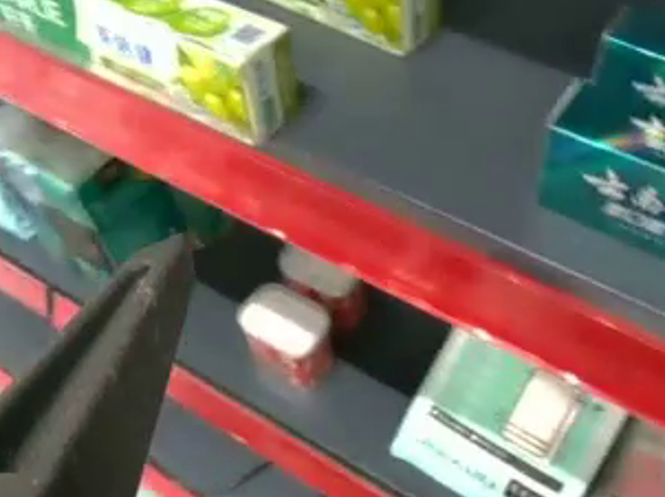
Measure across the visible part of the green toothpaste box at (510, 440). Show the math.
True size ≈ 17.5 cm
Edges: (419, 392), (588, 482)
Size in the image = √((588 - 419)² + (482 - 392)²) = 191 px
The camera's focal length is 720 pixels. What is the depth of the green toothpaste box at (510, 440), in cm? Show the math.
Distance = focal length × true size / size in the image = 720 × 17.5 / 191 = 66.0 cm
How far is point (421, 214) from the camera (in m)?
0.347
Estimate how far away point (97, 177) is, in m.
0.692
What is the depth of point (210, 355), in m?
0.785
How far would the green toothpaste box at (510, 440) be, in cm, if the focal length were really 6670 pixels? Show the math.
Distance = focal length × true size / size in the image = 6670 × 17.5 / 191 = 611.1 cm
